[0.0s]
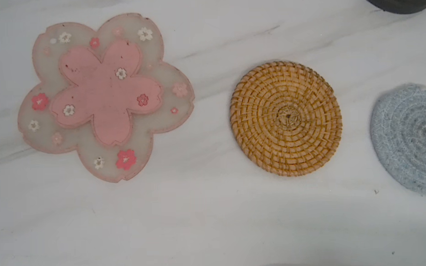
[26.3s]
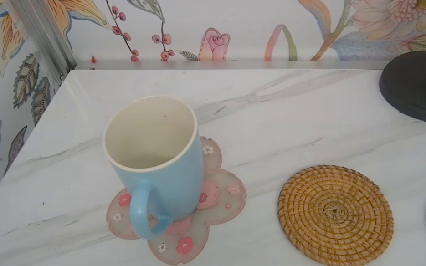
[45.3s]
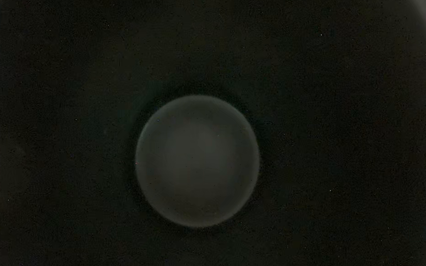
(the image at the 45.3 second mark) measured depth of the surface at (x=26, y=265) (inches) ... 2
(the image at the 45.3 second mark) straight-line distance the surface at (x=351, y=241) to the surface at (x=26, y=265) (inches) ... 3
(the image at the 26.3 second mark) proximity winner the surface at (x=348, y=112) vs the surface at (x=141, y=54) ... surface at (x=348, y=112)
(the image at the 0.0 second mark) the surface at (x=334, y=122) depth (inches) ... 12
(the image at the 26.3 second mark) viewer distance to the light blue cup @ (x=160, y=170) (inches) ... 9
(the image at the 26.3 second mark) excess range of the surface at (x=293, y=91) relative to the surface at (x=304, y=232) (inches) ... 6
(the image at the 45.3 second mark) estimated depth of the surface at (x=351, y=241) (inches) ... 3
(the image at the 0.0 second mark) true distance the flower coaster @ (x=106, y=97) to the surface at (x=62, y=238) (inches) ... 5
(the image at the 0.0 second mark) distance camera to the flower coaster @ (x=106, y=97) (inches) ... 11
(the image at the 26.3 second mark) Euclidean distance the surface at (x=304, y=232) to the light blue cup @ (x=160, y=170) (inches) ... 6
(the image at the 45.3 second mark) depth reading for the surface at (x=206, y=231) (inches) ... 5
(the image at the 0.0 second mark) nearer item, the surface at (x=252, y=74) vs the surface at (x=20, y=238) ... surface at (x=20, y=238)
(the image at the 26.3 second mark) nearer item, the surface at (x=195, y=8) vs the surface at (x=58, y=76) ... surface at (x=195, y=8)
